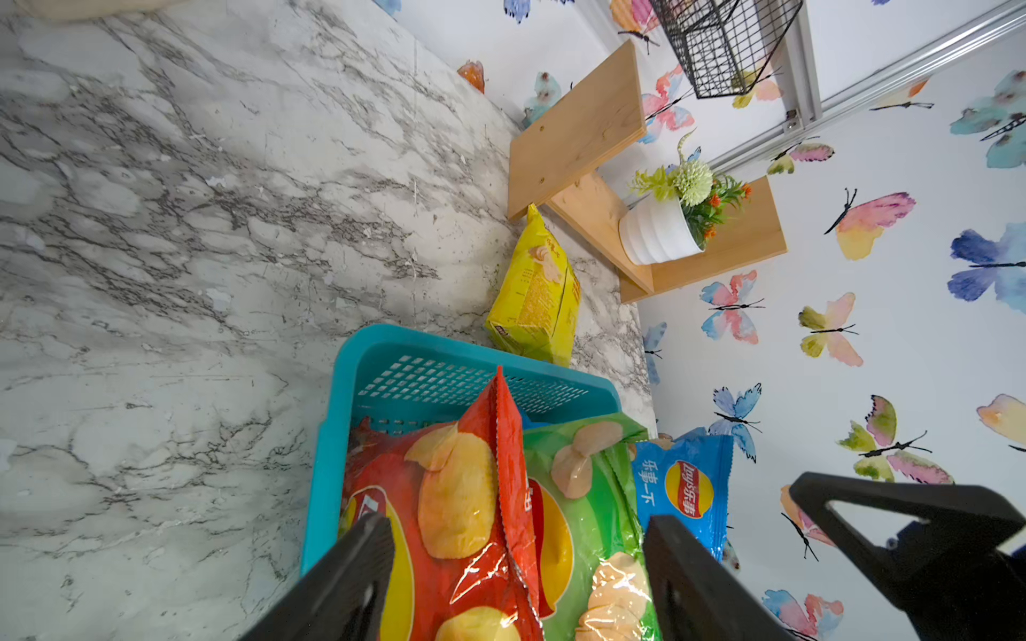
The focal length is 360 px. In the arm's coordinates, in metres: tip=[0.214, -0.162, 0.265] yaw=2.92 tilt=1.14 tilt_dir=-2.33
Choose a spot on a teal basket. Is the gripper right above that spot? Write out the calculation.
Teal basket: pixel (327, 444)
Going straight down, the gripper lands at: (334, 518)
Gap right in the image ≈ -0.009 m
Gap up in the image ≈ 0.031 m
Image right, in the arm's axes = (cos(yaw), sin(yaw)) = (cos(2.92), sin(2.92)) = (-0.976, 0.220)
Image up, in the arm's axes = (-sin(yaw), cos(yaw)) = (-0.220, -0.976)
Move = gap right × image right + gap up × image up = -0.009 × (-0.976, 0.220) + 0.031 × (-0.220, -0.976) = (0.002, -0.032) m
Target = tip + move = (0.214, -0.162) + (0.002, -0.032) = (0.216, -0.194) m
Distance to move = √(0.002² + (-0.032)²) = 0.032 m
Lined up (within 0.02 m)? 0.032 ≥ 0.02, so no
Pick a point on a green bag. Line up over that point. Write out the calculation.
Green bag: pixel (588, 500)
Going straight down, the gripper lands at: (334, 518)
Gap right in the image ≈ 0.130 m
Gap up in the image ≈ 0.008 m
Image right, in the arm's axes = (cos(yaw), sin(yaw)) = (cos(2.92), sin(2.92)) = (-0.976, 0.220)
Image up, in the arm's axes = (-sin(yaw), cos(yaw)) = (-0.220, -0.976)
Move = gap right × image right + gap up × image up = 0.130 × (-0.976, 0.220) + 0.008 × (-0.220, -0.976) = (-0.129, 0.021) m
Target = tip + move = (0.214, -0.162) + (-0.129, 0.021) = (0.085, -0.141) m
Distance to move = √((-0.129)² + 0.021²) = 0.131 m
Lined up to begin with (within 0.02 m)? 0.131 ≥ 0.02, so no
